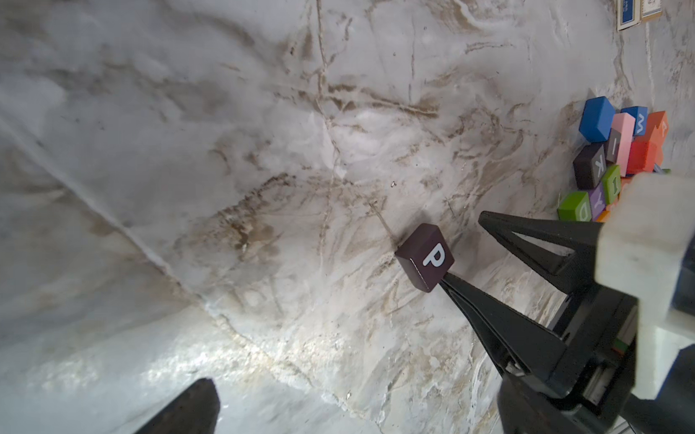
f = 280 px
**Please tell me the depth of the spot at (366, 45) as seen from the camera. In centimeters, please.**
approximately 15.5 centimeters

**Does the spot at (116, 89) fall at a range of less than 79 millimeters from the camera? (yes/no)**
no

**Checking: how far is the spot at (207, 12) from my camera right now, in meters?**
approximately 0.120 meters

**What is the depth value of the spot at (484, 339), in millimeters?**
approximately 171 millimeters

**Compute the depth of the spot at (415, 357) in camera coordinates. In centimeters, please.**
approximately 19.5 centimeters

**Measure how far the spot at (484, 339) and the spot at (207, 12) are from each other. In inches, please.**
approximately 8.3 inches

